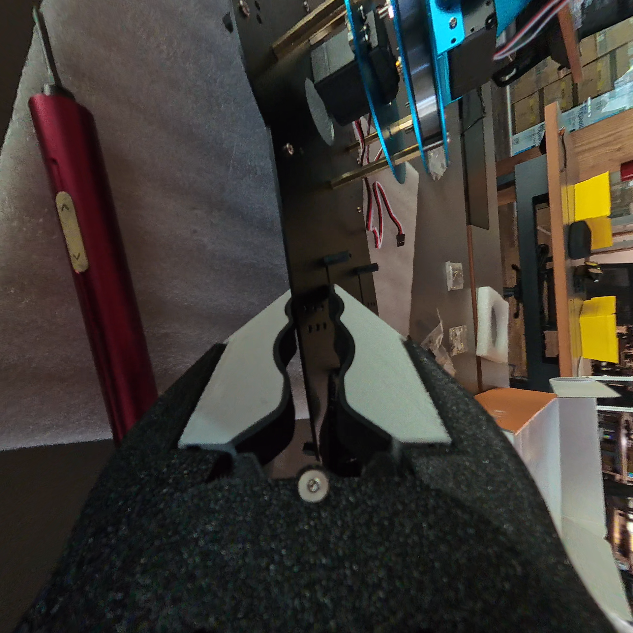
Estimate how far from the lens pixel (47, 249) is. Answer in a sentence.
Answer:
From the lens, pixel (47, 249) is about 115 millimeters away.
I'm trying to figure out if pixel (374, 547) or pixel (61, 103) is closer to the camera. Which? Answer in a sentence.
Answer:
Between pixel (374, 547) and pixel (61, 103), the one closer to the camera is pixel (374, 547).
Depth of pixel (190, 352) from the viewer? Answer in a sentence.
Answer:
Pixel (190, 352) lies at roughly 150 millimeters from the camera.
